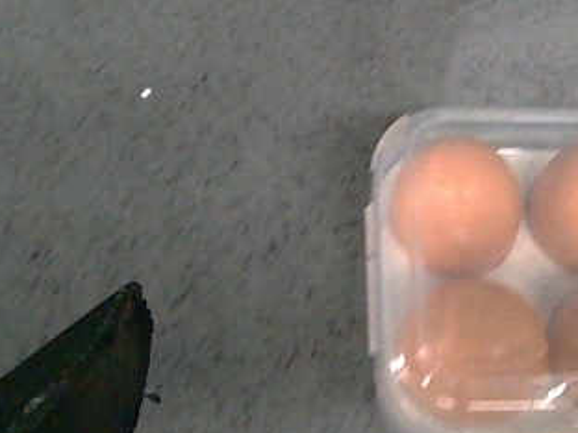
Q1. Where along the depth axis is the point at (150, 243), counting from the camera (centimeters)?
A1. About 27.3 cm

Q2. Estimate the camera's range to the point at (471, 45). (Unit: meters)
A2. About 0.311 m

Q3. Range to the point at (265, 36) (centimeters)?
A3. About 31.6 cm

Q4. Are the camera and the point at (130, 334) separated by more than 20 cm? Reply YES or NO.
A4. NO

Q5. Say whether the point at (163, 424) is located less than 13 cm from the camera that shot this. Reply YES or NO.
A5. NO

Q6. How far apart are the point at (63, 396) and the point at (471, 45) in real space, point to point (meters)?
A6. About 0.267 m

